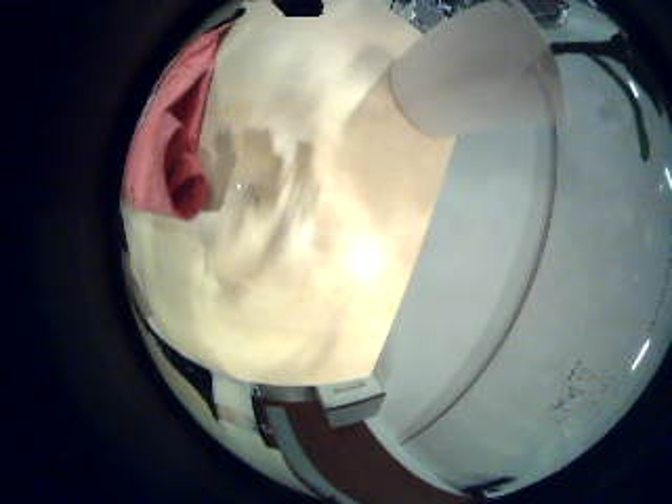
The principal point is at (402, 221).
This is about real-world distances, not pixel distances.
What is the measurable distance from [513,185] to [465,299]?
1.756 ft

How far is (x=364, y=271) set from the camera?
0.231 m

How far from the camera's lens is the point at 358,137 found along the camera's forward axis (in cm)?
18.7

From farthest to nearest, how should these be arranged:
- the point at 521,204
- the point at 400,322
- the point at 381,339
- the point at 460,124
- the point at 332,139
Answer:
the point at 400,322
the point at 521,204
the point at 381,339
the point at 460,124
the point at 332,139

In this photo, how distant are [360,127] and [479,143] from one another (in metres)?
0.792

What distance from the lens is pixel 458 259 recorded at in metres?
0.697

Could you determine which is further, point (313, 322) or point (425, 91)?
point (313, 322)

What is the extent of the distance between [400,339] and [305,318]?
2.848 feet

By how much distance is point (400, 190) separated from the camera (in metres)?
0.241

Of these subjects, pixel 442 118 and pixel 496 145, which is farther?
pixel 496 145

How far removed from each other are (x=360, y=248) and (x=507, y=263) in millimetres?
580

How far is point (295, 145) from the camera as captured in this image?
0.480ft

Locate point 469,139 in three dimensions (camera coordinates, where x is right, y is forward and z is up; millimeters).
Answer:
(384, 806, 476)

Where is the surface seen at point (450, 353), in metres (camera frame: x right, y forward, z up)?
(0.222, 0.582, -0.619)

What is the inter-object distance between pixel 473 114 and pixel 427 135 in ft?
0.326

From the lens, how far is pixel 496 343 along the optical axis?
464mm

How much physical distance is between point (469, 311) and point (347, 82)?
80.4 cm

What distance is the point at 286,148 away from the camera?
14.1 centimetres

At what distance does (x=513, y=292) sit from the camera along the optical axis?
48.9cm

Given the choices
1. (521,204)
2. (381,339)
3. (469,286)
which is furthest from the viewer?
(469,286)

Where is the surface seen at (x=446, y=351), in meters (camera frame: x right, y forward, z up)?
(0.206, 0.600, -0.619)

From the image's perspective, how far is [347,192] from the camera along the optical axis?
0.639 feet
